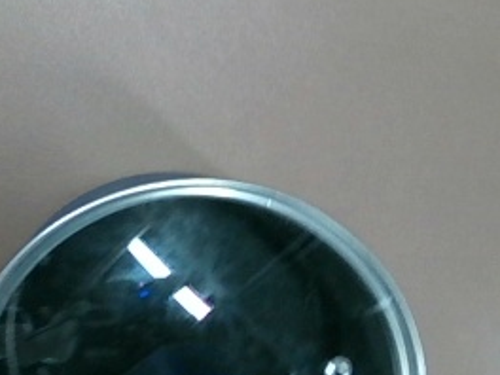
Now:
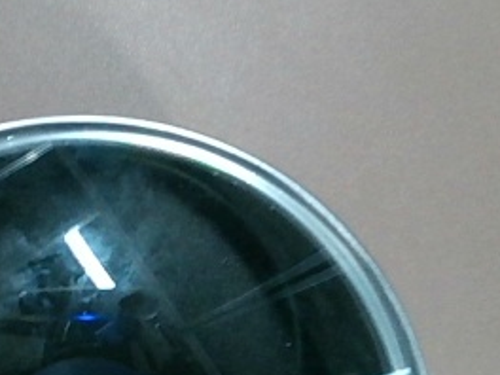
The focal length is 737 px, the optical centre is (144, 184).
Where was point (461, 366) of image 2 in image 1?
[438, 287]
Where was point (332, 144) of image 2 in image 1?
[315, 142]
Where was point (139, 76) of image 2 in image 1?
[161, 119]
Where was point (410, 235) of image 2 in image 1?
[385, 198]
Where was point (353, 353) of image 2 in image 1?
[358, 303]
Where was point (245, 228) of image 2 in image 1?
[269, 232]
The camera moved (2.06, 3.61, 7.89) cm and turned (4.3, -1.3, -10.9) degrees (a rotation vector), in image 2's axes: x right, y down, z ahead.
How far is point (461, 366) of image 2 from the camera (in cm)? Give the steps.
Match in image 1: (438, 287)
Lens distortion: small
Without the rotation = (438, 287) rotated by (-4.3, 1.3, 10.9) degrees = (432, 402)
Parallax in y = 402 - 366 = 36 px
Pixels from centre = 402 - 184 = 218 px
Depth = (focal length · move down - pixels from centre · move ahead) / parallax = (737 · 3.61 - 218 · 7.89) / 36 = (2660.57 - 1720.02) / 36 = 940.55 / 36 = 26.1 cm
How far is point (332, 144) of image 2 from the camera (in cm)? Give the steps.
Match in image 1: (315, 142)
Lens distortion: small
Without the rotation = (315, 142) rotated by (-4.3, 1.3, 10.9) degrees = (332, 232)
Parallax in y = 232 - 144 = 88 px
Pixels from centre = 232 - 184 = 48 px
Depth = (focal length · move down - pixels from centre · move ahead) / parallax = (737 · 3.61 - 48 · 7.89) / 88 = (2660.57 - 378.72) / 88 = 2281.85 / 88 = 25.9 cm
